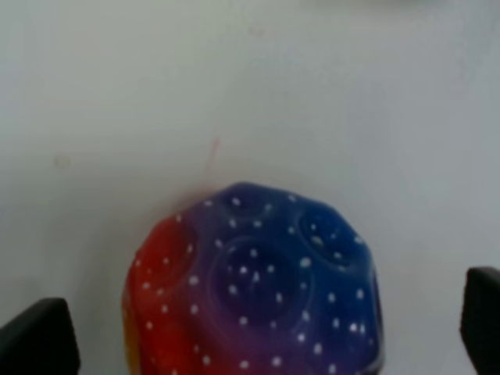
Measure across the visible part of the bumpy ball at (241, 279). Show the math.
Real size ≈ 5.9 cm
Endpoints: (126, 279), (375, 279)
Size in pixels = 375 - 126 = 249 px
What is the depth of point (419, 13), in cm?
14.0
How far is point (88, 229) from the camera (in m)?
0.148
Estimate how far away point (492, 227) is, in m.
0.155
